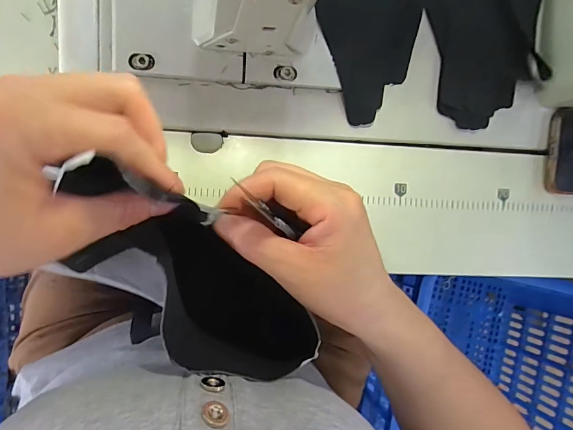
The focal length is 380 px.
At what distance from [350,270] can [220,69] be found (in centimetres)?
19.0

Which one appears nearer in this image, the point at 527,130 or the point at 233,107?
the point at 233,107

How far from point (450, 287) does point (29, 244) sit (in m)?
0.851

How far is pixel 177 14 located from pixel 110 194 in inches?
7.41

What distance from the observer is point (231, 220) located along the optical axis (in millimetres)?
210

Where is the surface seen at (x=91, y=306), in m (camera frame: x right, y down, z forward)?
(-0.217, 0.101, 0.399)

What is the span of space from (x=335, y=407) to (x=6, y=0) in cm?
37.4

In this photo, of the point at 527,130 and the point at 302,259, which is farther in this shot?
the point at 527,130

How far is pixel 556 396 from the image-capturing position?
2.435 ft

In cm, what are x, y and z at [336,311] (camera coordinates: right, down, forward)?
(2.7, 5.5, 21.6)

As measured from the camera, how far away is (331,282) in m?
0.210

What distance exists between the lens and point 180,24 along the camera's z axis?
11.28 inches

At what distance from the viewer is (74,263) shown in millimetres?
244

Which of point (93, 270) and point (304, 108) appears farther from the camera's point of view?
point (304, 108)

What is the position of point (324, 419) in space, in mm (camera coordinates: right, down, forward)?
(19, 105, 195)

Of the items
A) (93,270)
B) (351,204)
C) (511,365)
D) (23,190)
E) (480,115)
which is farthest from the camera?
(511,365)

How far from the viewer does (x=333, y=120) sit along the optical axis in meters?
0.326

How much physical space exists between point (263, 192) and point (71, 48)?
0.678 feet

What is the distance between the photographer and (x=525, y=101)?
0.355 meters

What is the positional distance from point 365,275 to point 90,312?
0.327 m

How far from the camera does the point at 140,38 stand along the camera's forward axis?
0.925ft

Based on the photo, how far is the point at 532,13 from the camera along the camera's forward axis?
347mm

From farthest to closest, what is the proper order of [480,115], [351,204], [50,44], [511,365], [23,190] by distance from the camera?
[511,365] > [480,115] > [50,44] > [351,204] > [23,190]
